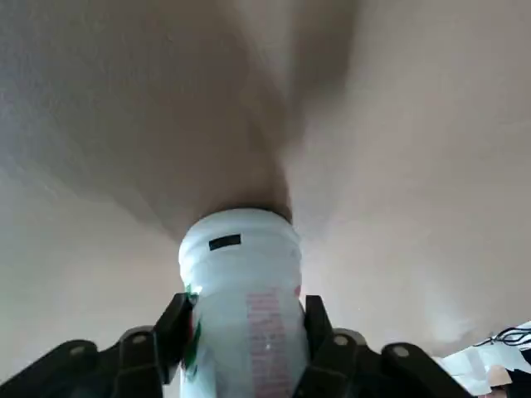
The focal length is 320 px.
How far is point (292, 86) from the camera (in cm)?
10.1
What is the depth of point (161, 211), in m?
0.145
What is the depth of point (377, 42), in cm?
9.2
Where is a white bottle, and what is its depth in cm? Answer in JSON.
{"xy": [241, 254], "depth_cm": 14.0}
